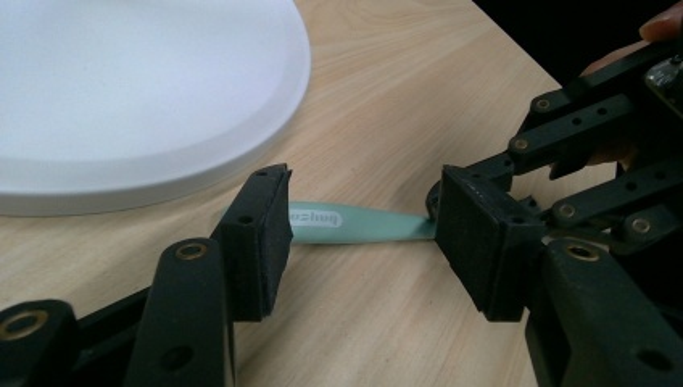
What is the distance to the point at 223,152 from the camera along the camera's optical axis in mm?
130

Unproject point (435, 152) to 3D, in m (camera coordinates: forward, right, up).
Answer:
(0.214, 0.058, 0.025)

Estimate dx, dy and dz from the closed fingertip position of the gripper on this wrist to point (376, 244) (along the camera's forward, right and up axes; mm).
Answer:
(46, 6, -21)

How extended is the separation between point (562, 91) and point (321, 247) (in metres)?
0.127

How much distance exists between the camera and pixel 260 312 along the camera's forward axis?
0.256 feet

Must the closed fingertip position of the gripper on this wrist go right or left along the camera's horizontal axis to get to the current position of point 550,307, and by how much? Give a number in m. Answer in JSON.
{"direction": "right", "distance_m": 0.033}

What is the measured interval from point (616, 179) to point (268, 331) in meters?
0.139

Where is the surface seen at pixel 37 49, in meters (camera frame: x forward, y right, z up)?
(0.118, -0.103, 0.049)

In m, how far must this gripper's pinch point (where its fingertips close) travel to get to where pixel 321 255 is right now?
0.041

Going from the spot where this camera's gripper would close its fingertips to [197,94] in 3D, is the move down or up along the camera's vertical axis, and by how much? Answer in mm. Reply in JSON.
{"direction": "up", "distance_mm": 42}

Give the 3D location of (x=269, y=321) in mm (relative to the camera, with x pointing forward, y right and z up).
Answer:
(119, -24, -43)

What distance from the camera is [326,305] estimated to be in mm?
131

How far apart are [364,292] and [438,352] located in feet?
0.131

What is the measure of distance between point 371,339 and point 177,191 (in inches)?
3.51

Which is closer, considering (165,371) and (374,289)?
(165,371)

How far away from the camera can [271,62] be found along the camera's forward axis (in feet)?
0.557

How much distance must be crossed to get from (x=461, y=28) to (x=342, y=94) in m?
0.213

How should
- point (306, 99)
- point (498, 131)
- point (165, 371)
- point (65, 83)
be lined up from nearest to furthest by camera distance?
point (165, 371)
point (65, 83)
point (306, 99)
point (498, 131)

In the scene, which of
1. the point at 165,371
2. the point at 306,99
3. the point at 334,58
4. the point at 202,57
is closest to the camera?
the point at 165,371

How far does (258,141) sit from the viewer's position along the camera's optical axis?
0.140 meters

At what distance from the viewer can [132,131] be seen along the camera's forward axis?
0.391ft

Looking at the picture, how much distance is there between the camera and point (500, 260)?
0.080 meters

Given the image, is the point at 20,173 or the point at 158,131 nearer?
the point at 20,173

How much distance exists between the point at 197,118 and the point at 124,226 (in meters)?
0.047

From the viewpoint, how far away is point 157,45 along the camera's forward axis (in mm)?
143

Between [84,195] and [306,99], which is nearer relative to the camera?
[84,195]

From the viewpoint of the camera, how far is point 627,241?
4.84 inches
